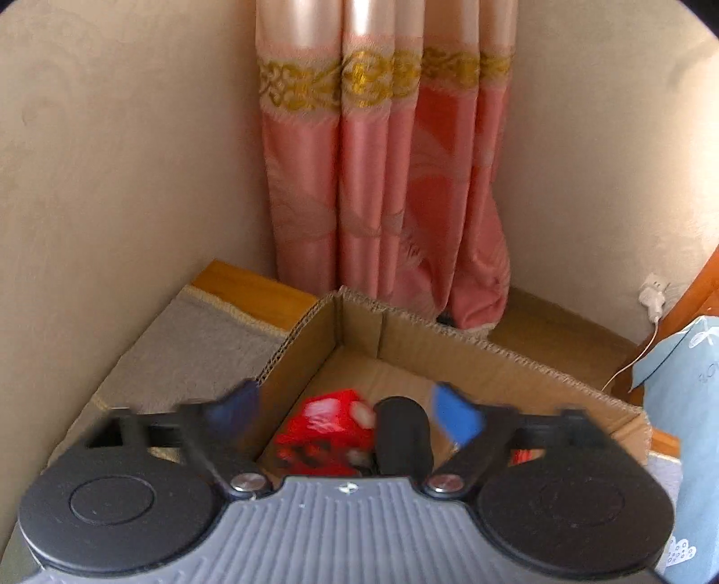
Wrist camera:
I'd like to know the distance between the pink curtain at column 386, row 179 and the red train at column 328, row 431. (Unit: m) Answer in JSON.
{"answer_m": 0.264}
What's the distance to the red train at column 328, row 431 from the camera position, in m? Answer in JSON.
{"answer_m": 0.185}
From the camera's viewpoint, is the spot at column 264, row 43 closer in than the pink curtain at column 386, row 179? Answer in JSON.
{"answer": true}
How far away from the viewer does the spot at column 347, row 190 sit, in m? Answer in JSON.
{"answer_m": 0.333}
